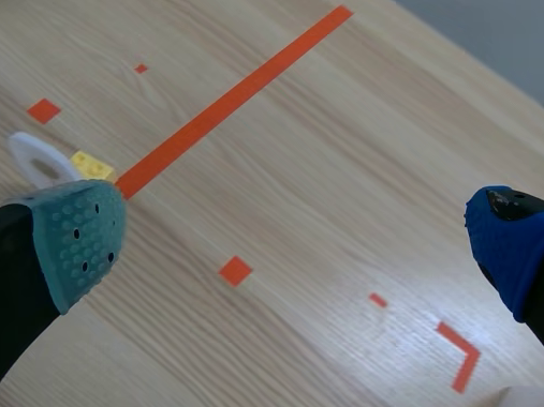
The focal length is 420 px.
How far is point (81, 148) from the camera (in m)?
0.349
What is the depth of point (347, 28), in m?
0.495
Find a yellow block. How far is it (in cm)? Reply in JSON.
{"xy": [92, 163], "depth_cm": 33.8}
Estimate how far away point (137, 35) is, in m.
0.415
